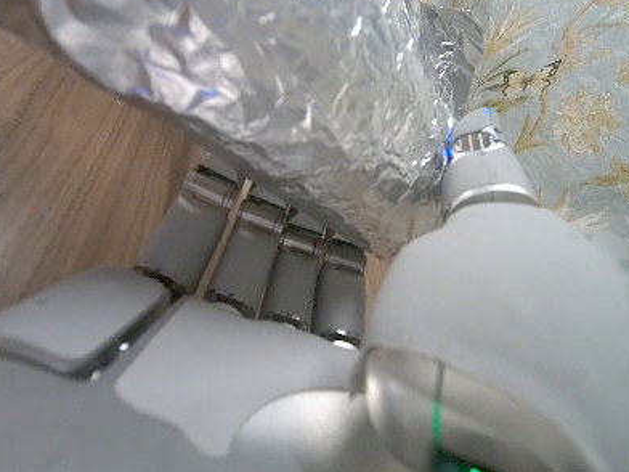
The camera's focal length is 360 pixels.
Prompt: How far is the surface at column 564, row 63 from me, looking through this camera?
(A) 531 millimetres
(B) 1065 millimetres
(C) 265 millimetres
Response: (A) 531 millimetres

Prompt: I want to know how far the surface at column 549, row 164 is from the surface at column 24, row 276.
(A) 1811 millimetres
(B) 1023 millimetres
(C) 578 millimetres
Response: (C) 578 millimetres

Prompt: What's the length of the vector from the surface at column 602, row 29 to the surface at column 624, row 118?
(A) 86 millimetres
(B) 148 millimetres
(C) 440 millimetres
(D) 255 millimetres
Response: (B) 148 millimetres

Prompt: depth of the surface at column 559, row 18
(A) 398 millimetres
(B) 566 millimetres
Response: (B) 566 millimetres

